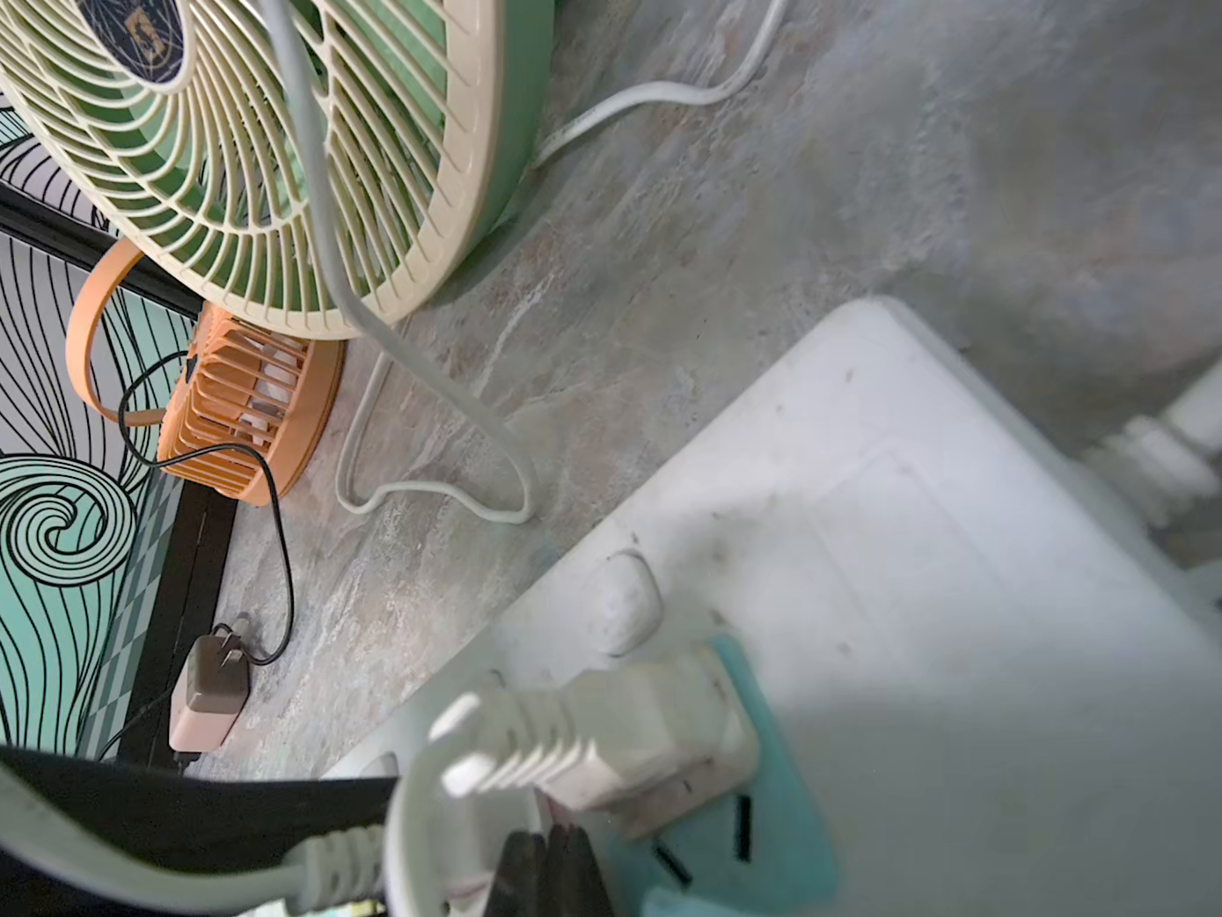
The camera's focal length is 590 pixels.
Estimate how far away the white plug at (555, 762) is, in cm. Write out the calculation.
Actual size ~ 4.9 cm
Endpoints: (442, 784), (750, 725)
Size in pixels = sqrt((750 - 442)**2 + (784 - 725)**2) = 314 px
Distance = focal length * actual size / size in pixels = 590 * 4.9 / 314 = 9.2 cm
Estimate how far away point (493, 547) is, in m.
0.201
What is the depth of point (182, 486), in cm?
42.9
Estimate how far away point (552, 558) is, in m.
0.177
